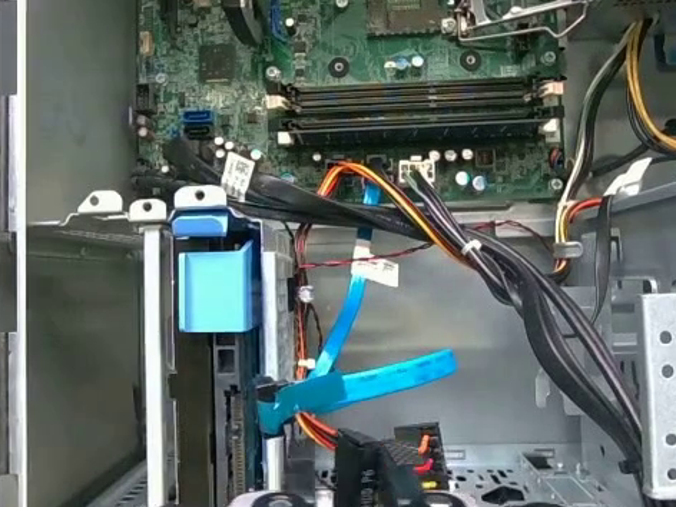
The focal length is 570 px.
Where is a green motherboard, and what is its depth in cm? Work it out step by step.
Pixel: (354, 72)
Edges: (138, 50), (559, 50)
Size in the image = 559 - 138 = 421 px
True size ≈ 24.2 cm
Distance from the camera = focal length × true size / size in the image = 570 × 24.2 / 421 = 32.8 cm
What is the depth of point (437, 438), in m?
0.194
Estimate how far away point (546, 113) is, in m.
0.301
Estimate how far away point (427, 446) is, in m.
0.191
